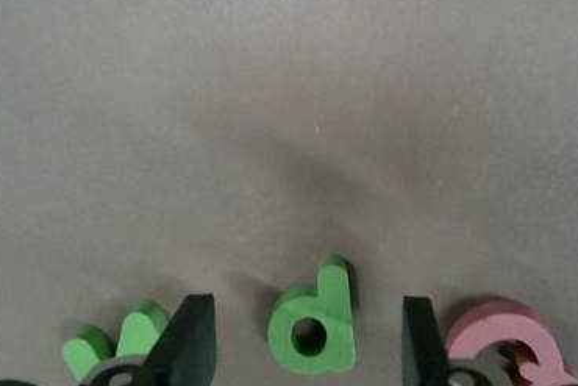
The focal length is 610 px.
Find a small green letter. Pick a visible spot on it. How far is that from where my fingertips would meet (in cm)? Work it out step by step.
Where the fingertips would meet: at (306, 349), depth ≈ 16.4 cm
Small green letter: at (310, 333), depth ≈ 17.9 cm
Ahead = object depth - fingertip depth = 17.9 - 16.4 = 1.5 cm
Right of the fingertips ≈ 0.0 cm
Down from the fingertips ≈ 0.1 cm
Distance = sqrt(ahead^2 + right^2 + down^2) = sqrt(1.5^2 + 0.0^2 + 0.1^2) = 1.5 cm
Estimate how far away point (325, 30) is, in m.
0.17
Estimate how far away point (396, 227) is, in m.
0.17
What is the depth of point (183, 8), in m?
0.17
